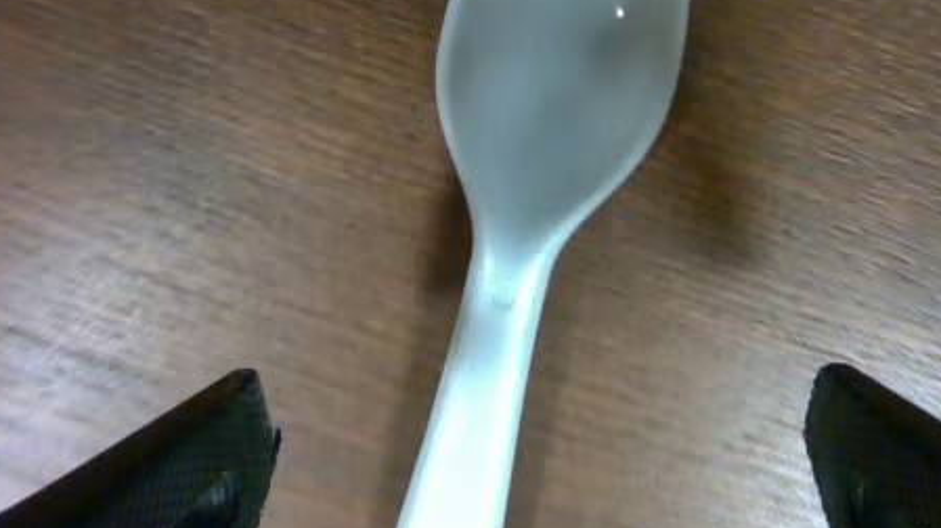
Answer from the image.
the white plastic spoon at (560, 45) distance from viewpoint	9 cm
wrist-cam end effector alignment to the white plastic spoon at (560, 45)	0 cm to the right; 5 cm up
